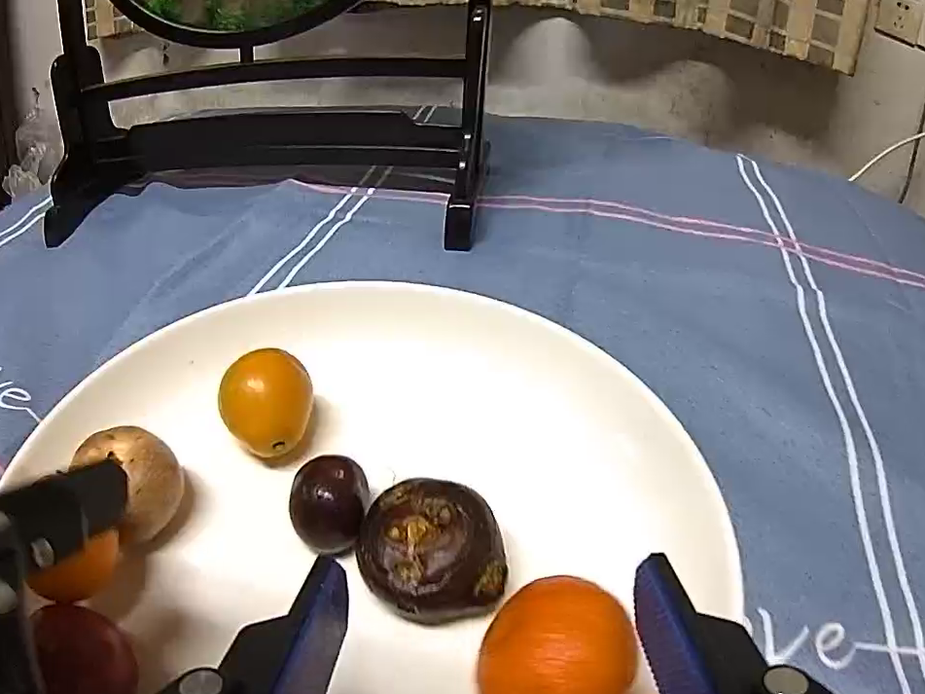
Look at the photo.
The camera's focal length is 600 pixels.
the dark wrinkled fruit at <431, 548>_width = 4.3 centimeters
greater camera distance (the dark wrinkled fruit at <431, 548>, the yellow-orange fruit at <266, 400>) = the yellow-orange fruit
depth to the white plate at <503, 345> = 24.3 centimeters
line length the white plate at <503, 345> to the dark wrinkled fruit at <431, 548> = 10.4 centimeters
